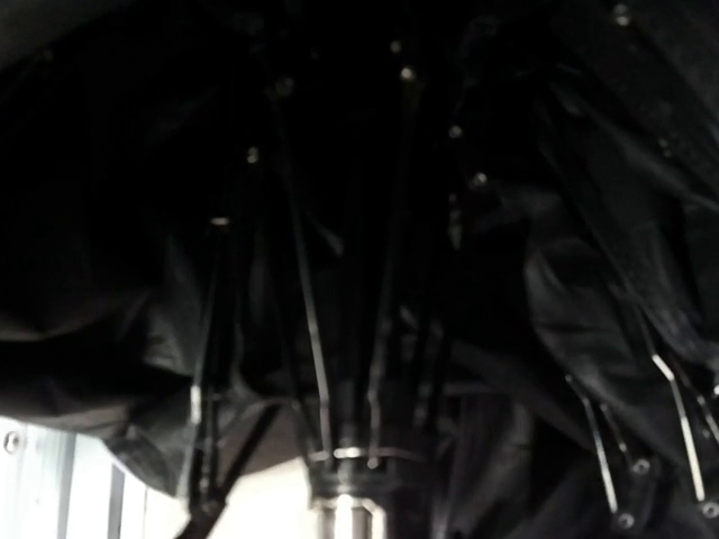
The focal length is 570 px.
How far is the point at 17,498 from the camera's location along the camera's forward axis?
8.03 inches

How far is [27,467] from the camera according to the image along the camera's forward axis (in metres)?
0.207

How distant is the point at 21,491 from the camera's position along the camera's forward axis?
20.4 cm

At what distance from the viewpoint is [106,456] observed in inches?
7.41

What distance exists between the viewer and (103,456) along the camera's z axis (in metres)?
0.189
